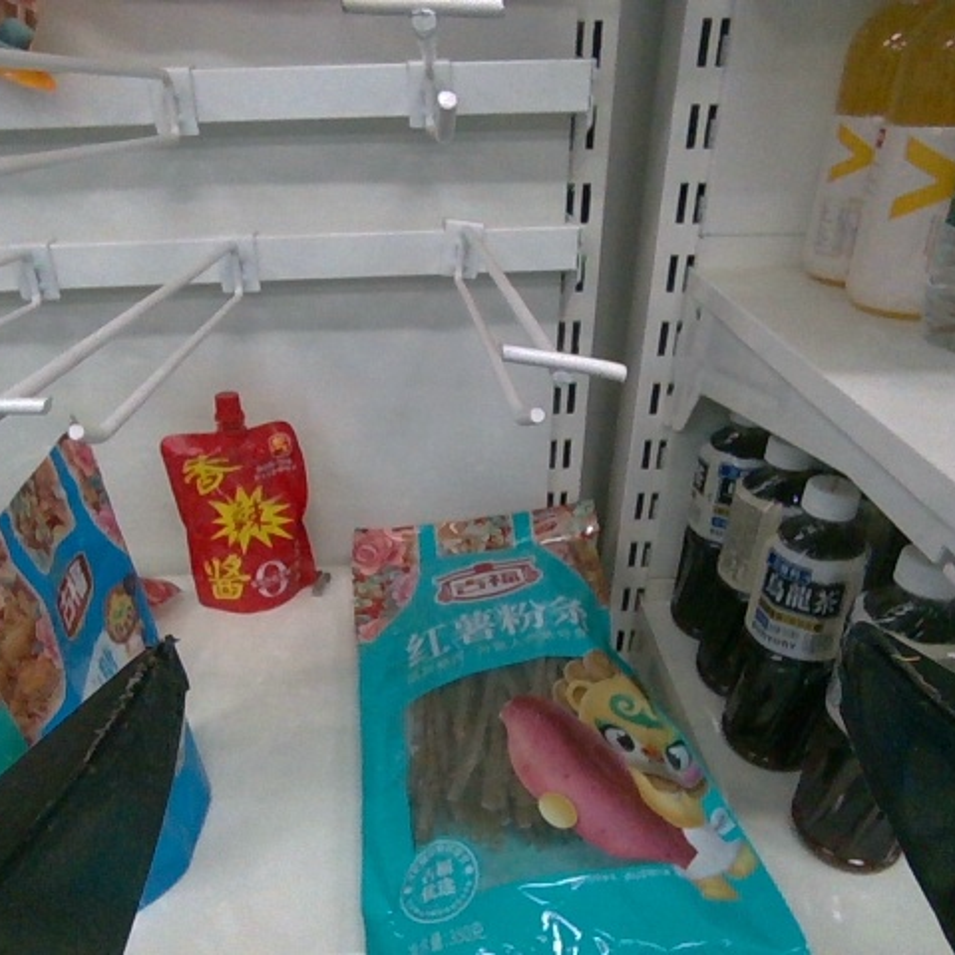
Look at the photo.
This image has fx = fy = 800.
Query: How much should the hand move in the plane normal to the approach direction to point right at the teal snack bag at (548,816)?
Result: Right: 5.0 cm, down: 27.2 cm
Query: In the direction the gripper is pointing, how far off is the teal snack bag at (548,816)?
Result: 18.7 cm
